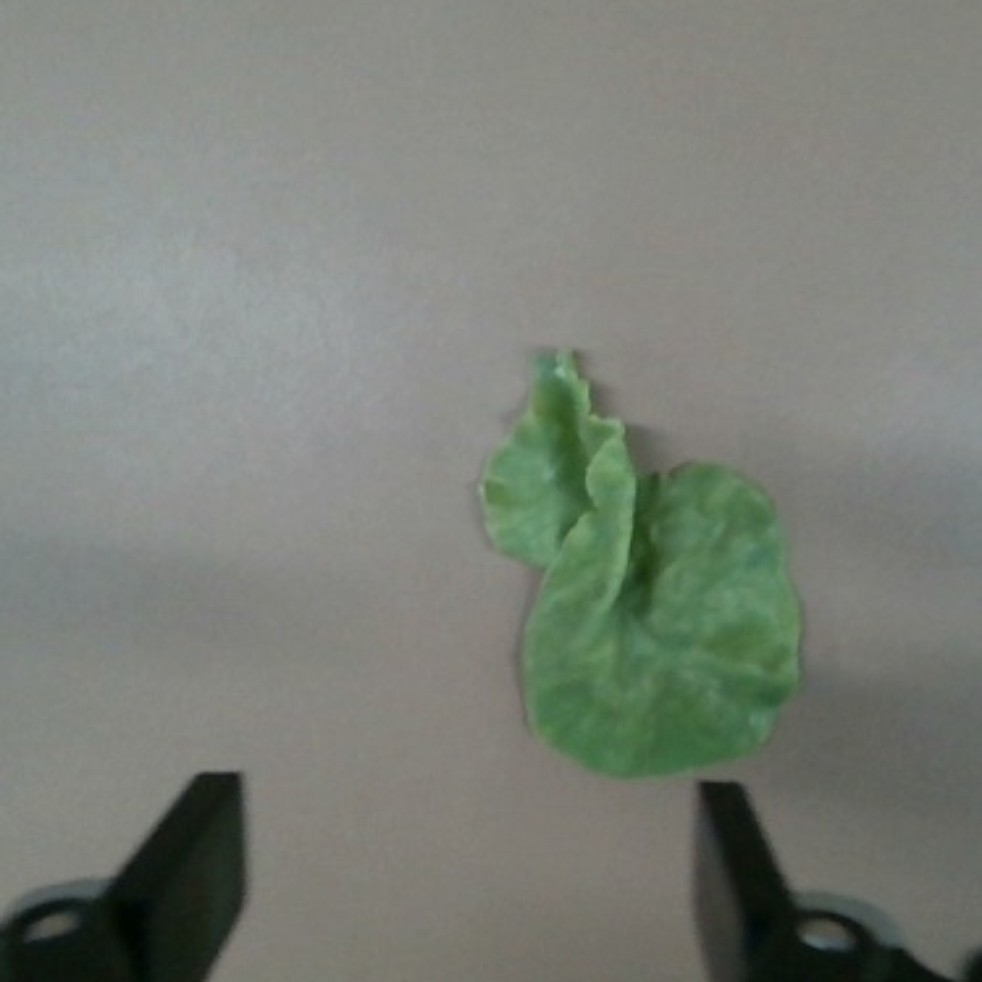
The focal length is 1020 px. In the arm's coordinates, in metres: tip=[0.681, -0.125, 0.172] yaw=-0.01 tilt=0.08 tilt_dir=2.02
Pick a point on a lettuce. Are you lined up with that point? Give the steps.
Lettuce: at (662, 626)
Where the gripper would land: (521, 643)
Gap right in the image ≈ 0.047 m
Gap up in the image ≈ 0.005 m
Image right, in the arm's axes = (cos(yaw), sin(yaw)) = (cos(-0.01), sin(-0.01)) = (1.000, -0.010)
Image up, in the arm's axes = (-sin(yaw), cos(yaw)) = (0.010, 1.000)
Move = gap right × image right + gap up × image up = 0.047 × (1.000, -0.010) + 0.005 × (0.010, 1.000) = (0.047, 0.005) m
New position = tip + move = (0.681, -0.125) + (0.047, 0.005) = (0.728, -0.120) m
Length of the move = √(0.047² + 0.005²) = 0.047 m
Lined up (within 0.02 m)? 0.047 ≥ 0.02, so no
